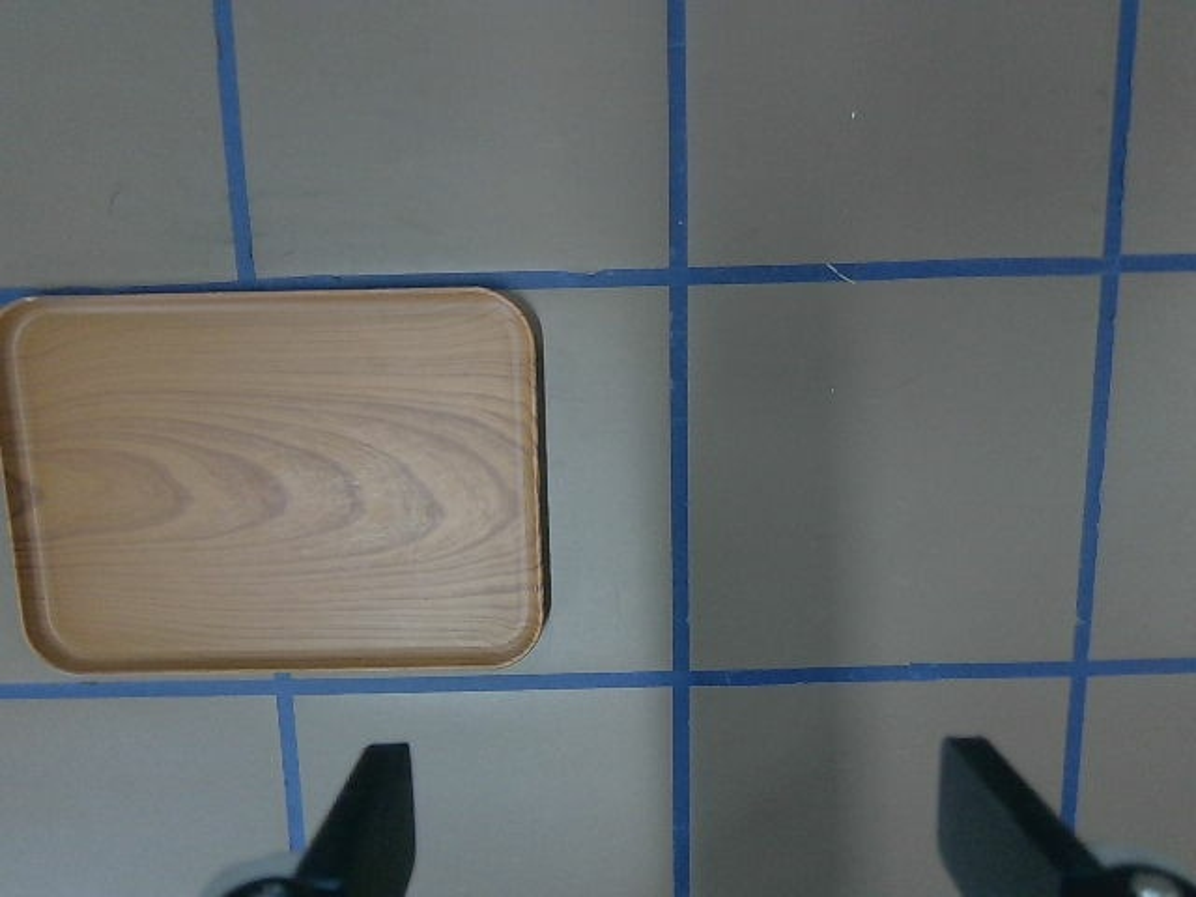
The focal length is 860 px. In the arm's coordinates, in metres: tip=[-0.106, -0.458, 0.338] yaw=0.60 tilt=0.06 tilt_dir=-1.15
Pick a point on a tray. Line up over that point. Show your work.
Tray: pixel (258, 481)
Spot straight below the gripper: (631, 451)
Error right in the image ≈ -0.218 m
Error up in the image ≈ -0.016 m
Image right, in the arm's axes = (cos(yaw), sin(yaw)) = (cos(0.60), sin(0.60)) = (0.825, 0.565)
Image up, in the arm's axes = (-sin(yaw), cos(yaw)) = (-0.565, 0.825)
Move = error right × image right + error up × image up = -0.218 × (0.825, 0.565) + (-0.016) × (-0.565, 0.825) = (-0.171, -0.136) m
Target = tip + move = (-0.106, -0.458) + (-0.171, -0.136) = (-0.277, -0.594) m
Length of the move = √((-0.171)² + (-0.136)²) = 0.218 m
Lined up before moving (within 0.02 m)? 0.218 ≥ 0.02, so no
